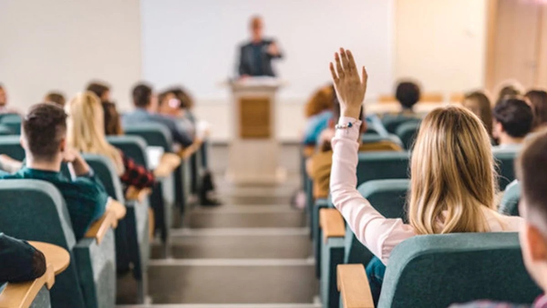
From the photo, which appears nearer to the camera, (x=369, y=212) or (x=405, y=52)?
(x=369, y=212)

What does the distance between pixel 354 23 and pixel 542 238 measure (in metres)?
7.51

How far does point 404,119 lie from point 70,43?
227 cm

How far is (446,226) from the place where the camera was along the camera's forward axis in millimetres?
1479

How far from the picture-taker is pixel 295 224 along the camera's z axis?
4594 mm

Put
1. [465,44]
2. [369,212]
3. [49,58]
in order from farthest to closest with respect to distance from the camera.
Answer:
[465,44] → [49,58] → [369,212]

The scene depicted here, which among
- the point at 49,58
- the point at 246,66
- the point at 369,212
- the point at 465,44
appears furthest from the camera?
the point at 465,44

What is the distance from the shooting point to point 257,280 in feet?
11.3

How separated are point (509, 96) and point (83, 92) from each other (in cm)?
214

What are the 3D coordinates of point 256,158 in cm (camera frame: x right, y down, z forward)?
(-17, 4, 609)

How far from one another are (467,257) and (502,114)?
5.74 feet

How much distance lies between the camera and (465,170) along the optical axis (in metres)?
1.47

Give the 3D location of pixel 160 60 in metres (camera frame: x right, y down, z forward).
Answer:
(-1.50, -1.25, 8.27)

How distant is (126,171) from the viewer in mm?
3051

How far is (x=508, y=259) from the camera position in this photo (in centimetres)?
123

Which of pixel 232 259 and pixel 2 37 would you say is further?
pixel 232 259

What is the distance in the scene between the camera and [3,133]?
3400 mm

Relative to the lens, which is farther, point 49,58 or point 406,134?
point 49,58

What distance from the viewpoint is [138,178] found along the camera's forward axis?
3.08 meters

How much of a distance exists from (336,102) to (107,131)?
4.87ft

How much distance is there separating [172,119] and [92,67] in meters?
3.64

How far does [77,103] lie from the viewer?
2.82m

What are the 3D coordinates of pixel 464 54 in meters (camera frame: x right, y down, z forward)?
(2.49, -1.30, 8.11)
